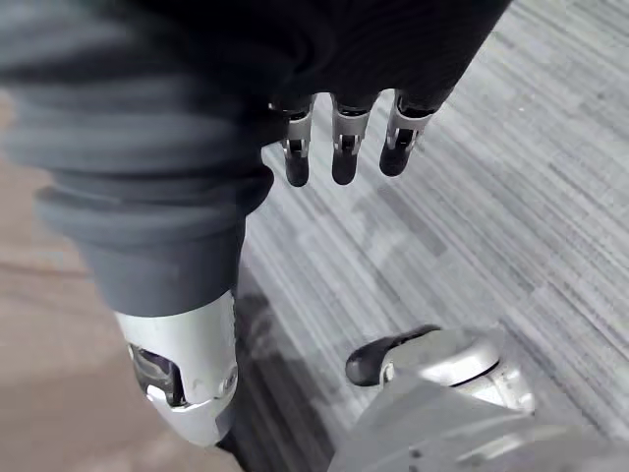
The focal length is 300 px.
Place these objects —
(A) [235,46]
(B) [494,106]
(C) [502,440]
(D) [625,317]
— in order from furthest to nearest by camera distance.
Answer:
1. (B) [494,106]
2. (D) [625,317]
3. (C) [502,440]
4. (A) [235,46]

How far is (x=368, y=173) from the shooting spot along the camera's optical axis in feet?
2.256

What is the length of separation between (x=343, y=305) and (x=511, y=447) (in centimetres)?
47.2

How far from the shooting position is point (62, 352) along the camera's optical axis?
35.0cm

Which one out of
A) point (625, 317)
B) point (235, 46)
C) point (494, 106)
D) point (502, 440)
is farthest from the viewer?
point (494, 106)

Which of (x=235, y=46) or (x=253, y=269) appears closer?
(x=235, y=46)

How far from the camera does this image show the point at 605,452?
0.507 feet

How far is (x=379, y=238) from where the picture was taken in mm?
636

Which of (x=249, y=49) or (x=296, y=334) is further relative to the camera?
(x=296, y=334)

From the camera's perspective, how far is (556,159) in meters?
0.582

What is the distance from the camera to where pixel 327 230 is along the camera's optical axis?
2.225 ft

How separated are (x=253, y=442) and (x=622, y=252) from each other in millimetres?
777

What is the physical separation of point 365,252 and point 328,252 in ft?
0.264

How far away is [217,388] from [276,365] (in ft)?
1.989

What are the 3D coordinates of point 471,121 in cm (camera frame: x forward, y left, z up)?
(65.5, -36.4, 27.8)

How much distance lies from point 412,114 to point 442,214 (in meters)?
0.561

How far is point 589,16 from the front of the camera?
638 mm

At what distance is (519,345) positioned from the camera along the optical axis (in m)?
0.520

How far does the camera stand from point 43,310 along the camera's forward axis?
35.0 cm

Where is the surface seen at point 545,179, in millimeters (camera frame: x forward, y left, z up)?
(578, -469, 132)

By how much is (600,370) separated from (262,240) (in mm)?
677

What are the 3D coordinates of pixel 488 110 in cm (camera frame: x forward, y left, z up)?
(65.1, -40.1, 30.0)

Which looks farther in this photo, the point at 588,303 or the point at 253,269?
the point at 253,269
